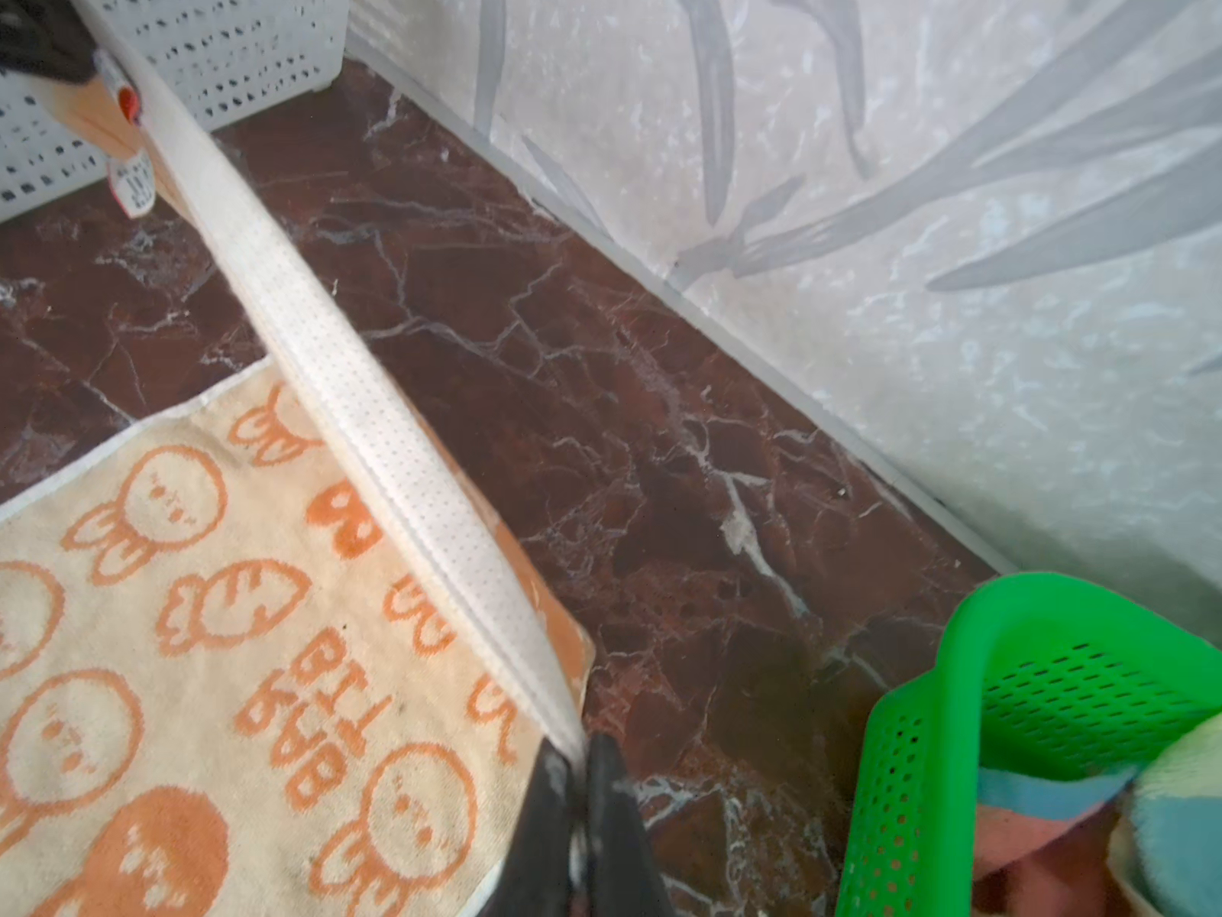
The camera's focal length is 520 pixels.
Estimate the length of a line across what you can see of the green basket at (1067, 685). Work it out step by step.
Actual size ~ 15.2 cm
Edges: (847, 853), (1149, 612)
Size in pixels = sqrt((1149 - 847)**2 + (853 - 612)**2) = 386 px
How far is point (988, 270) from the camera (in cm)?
27.0
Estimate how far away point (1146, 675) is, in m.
0.210
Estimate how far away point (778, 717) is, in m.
0.261
